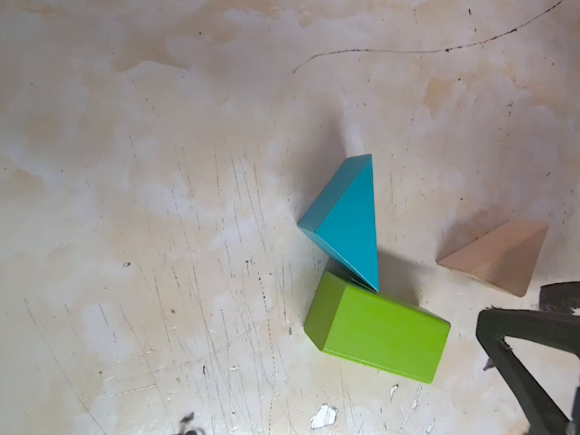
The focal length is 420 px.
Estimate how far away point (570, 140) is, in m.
0.27
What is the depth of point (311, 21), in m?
0.19
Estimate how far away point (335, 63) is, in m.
0.20
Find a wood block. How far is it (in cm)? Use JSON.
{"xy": [365, 327], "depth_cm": 18.3}
